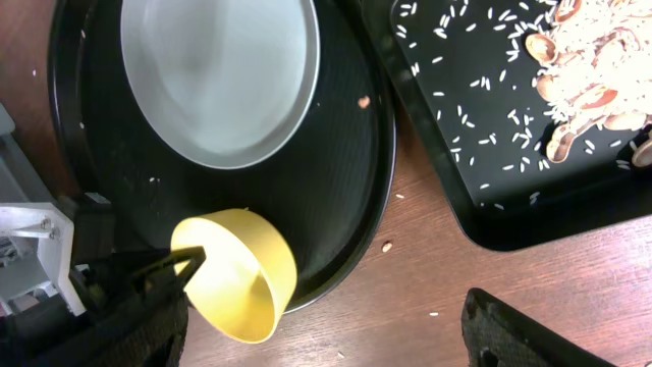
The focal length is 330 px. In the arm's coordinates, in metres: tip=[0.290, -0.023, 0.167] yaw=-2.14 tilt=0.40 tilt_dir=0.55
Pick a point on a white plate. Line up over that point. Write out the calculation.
White plate: at (220, 55)
Where the gripper would land: (405, 173)
Error right in the picture ≈ -0.160 m
Error up in the picture ≈ 0.091 m
Picture right, in the arm's axes = (cos(yaw), sin(yaw)) = (cos(-2.14), sin(-2.14)) = (-0.539, -0.842)
Picture up, in the arm's axes = (-sin(yaw), cos(yaw)) = (0.842, -0.539)
Move = error right · picture right + error up · picture up = -0.160 · (-0.539, -0.842) + 0.091 · (0.842, -0.539) = (0.163, 0.086) m
Target = tip + move = (0.290, -0.023) + (0.163, 0.086) = (0.453, 0.063) m
Distance to move = √(0.163² + 0.086²) = 0.184 m
Lined up already (within 0.02 m)? 0.184 ≥ 0.02, so no
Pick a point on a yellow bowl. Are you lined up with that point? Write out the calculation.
Yellow bowl: at (240, 285)
Where the gripper would land: (405, 173)
Error right in the picture ≈ -0.155 m
Error up in the picture ≈ -0.131 m
Picture right, in the arm's axes = (cos(yaw), sin(yaw)) = (cos(-2.14), sin(-2.14)) = (-0.539, -0.842)
Picture up, in the arm's axes = (-sin(yaw), cos(yaw)) = (0.842, -0.539)
Move = error right · picture right + error up · picture up = -0.155 · (-0.539, -0.842) + (-0.131) · (0.842, -0.539) = (-0.027, 0.201) m
Target = tip + move = (0.290, -0.023) + (-0.027, 0.201) = (0.263, 0.178) m
Distance to move = √((-0.027)² + 0.201²) = 0.203 m
Lined up (within 0.02 m)? 0.203 ≥ 0.02, so no
